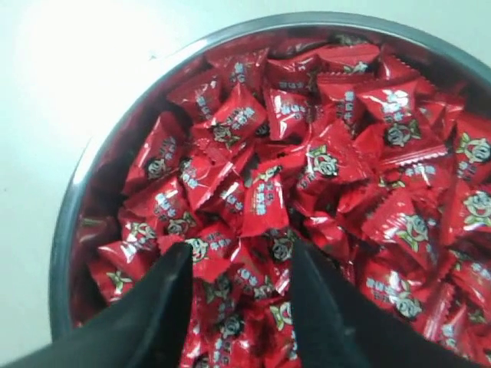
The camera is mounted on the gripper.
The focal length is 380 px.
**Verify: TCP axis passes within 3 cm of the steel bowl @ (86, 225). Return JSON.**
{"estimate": false}

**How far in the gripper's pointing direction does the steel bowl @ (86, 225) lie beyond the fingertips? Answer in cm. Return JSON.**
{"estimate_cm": 5.6}

